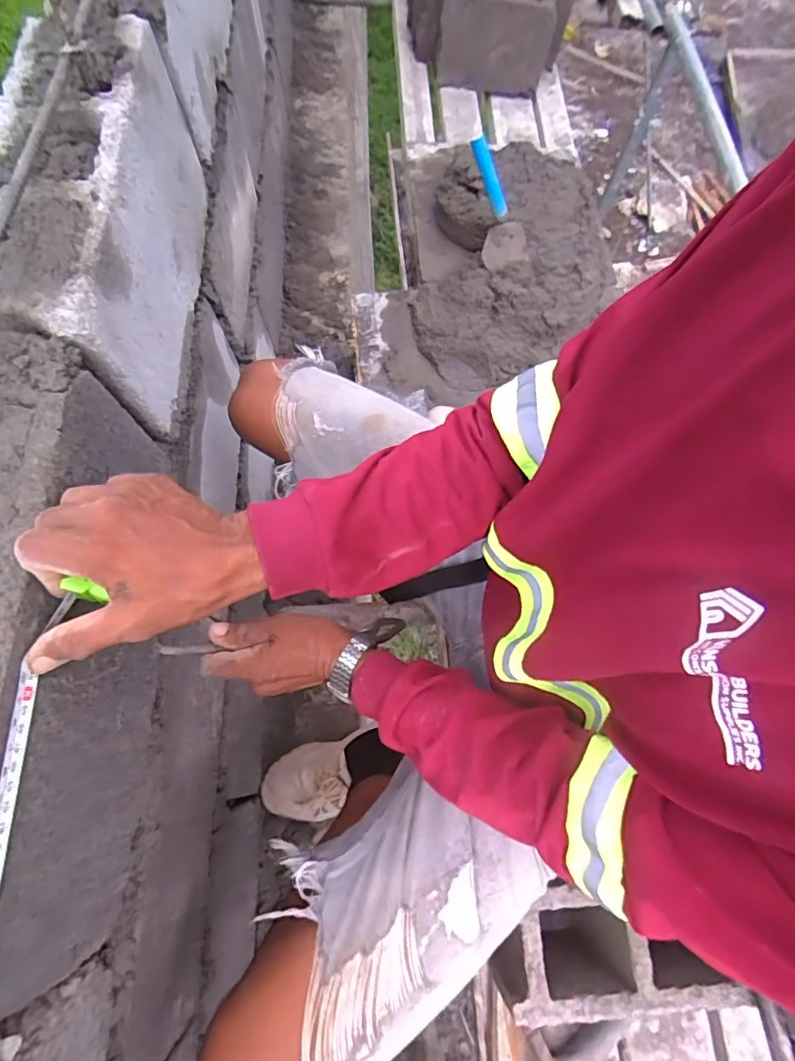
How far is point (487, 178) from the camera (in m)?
0.96
